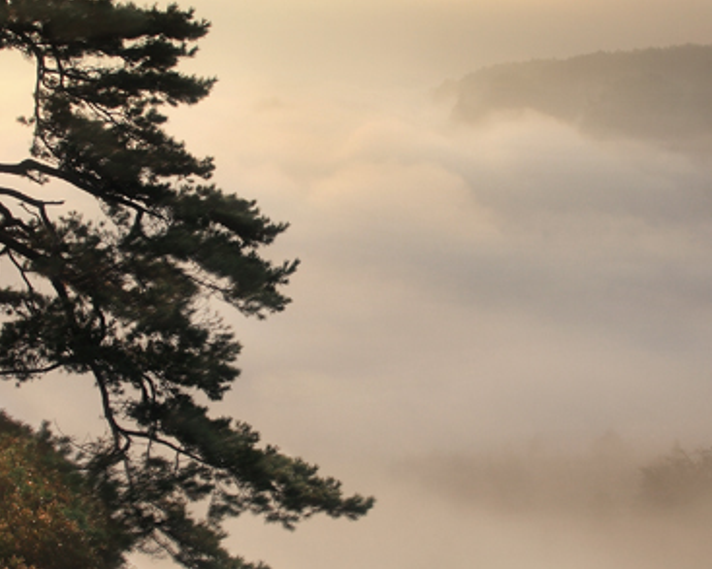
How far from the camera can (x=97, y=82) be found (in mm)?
13260

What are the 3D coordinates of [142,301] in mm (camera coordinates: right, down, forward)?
(-3229, 258, 12769)

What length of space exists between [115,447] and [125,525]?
1.16 m

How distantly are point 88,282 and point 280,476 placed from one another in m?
4.23

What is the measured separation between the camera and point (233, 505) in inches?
506

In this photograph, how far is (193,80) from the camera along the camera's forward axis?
44.6 feet

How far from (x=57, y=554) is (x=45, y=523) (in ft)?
1.84

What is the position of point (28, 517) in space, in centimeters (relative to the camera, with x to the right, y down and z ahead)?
(-556, 394, 1436)

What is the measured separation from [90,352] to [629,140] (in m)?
62.0

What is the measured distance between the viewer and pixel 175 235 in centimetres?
1284

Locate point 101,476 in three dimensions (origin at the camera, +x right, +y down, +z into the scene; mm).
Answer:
(-3818, 2875, 12702)

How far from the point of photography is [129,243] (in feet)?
43.0

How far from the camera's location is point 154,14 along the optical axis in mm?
12866

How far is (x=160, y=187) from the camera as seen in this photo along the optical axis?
44.0 ft

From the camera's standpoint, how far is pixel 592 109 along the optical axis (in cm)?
6183

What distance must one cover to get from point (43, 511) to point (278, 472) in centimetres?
463

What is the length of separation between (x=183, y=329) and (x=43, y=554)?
16.1 feet

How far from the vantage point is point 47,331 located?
1317 cm
